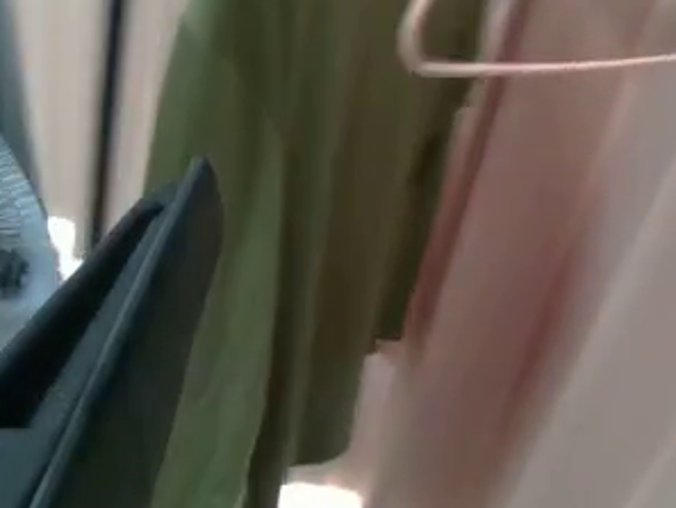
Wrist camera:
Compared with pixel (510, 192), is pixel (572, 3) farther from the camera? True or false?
false

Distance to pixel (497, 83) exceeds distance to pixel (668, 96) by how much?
Estimated 10.4 centimeters.

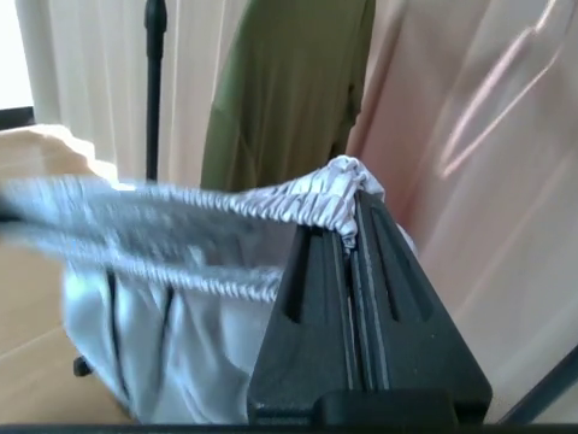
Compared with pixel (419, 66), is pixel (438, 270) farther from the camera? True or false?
true

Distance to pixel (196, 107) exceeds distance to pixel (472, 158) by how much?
Estimated 38.4 centimeters.

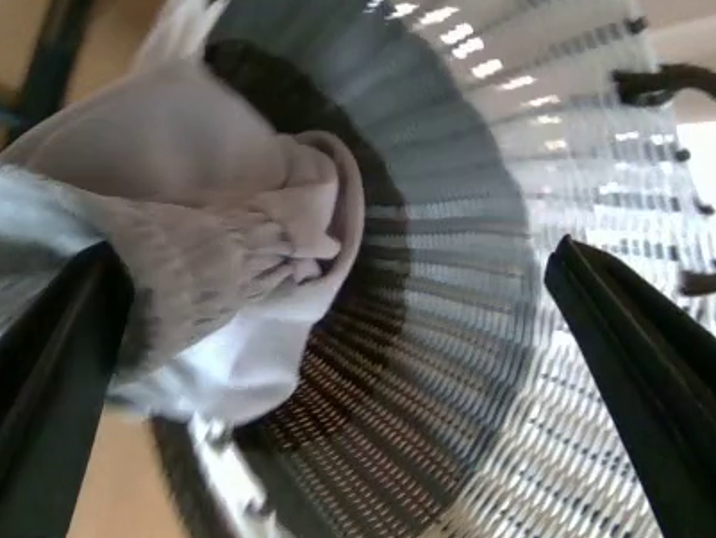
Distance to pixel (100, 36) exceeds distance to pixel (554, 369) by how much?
Estimated 8.3 centimeters.

